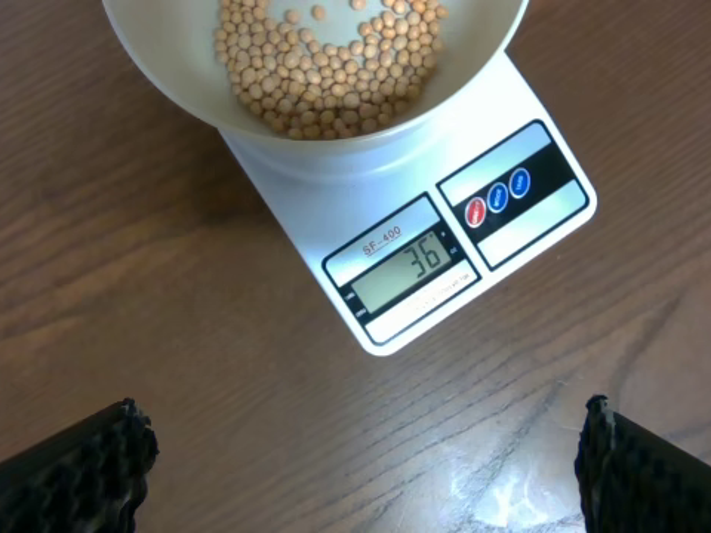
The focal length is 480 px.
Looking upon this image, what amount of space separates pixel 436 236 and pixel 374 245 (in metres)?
0.033

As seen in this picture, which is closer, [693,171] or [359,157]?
[359,157]

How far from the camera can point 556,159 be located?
0.254 meters

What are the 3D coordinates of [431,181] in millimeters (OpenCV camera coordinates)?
(40, -45, 252)

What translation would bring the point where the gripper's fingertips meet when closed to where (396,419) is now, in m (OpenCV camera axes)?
(0.021, 0.051, 0.169)

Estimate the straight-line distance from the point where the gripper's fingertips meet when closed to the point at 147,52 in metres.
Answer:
0.167

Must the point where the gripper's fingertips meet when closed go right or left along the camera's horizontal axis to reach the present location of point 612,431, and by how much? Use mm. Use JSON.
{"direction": "right", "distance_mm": 47}

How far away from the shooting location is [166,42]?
206 mm

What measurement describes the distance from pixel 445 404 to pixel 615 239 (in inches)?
5.32

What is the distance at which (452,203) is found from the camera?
25.2 cm

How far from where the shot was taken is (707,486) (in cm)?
6.6

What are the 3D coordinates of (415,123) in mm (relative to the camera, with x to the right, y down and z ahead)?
(22, -51, 172)

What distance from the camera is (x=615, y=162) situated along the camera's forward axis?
0.272 meters

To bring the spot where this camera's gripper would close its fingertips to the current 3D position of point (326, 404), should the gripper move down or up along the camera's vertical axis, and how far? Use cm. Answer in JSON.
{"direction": "down", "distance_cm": 4.3}

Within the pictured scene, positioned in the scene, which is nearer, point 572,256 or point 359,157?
point 359,157

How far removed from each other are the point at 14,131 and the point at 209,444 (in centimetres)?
21.3

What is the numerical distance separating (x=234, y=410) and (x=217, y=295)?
0.065 m

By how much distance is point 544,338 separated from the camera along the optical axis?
10.47 inches

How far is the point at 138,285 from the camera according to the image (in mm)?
273

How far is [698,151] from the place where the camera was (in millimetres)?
272

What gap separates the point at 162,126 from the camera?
0.280 metres

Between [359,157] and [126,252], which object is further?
[126,252]

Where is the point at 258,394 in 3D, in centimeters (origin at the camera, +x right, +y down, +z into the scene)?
(-5.3, 7.1, 26.7)

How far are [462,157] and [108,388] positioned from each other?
0.231 metres

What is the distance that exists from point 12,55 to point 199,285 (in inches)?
6.93
